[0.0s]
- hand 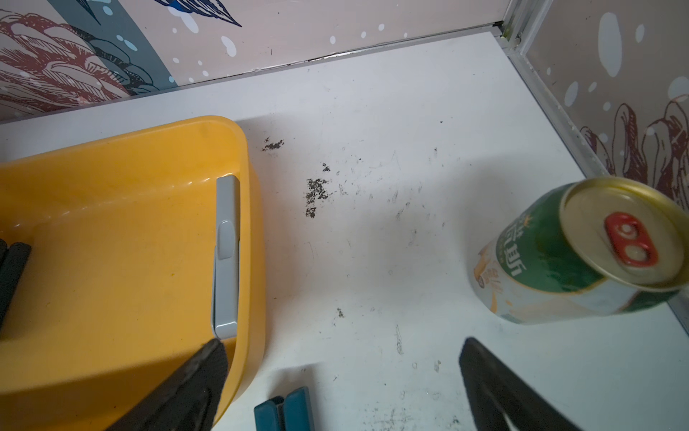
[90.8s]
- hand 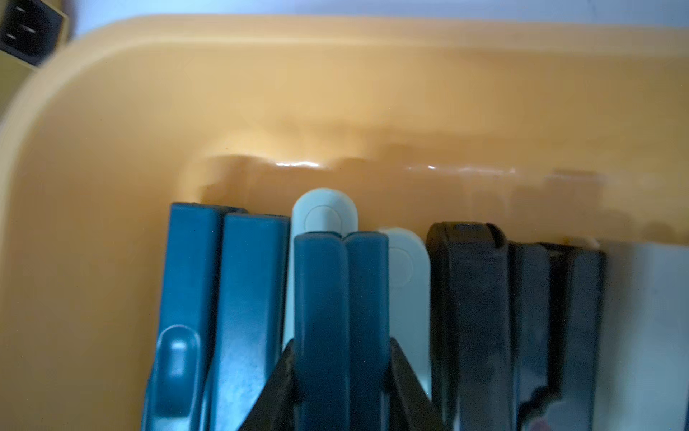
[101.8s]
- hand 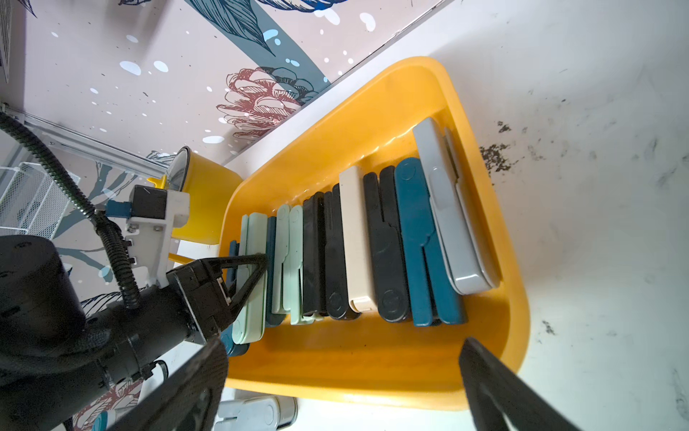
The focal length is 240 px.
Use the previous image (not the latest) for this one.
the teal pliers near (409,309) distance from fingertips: 3.1 cm
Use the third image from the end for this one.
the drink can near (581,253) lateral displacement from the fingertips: 10.8 cm to the right
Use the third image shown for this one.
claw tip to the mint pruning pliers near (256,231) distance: 26.1 cm
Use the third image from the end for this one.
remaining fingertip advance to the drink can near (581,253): 2.9 cm
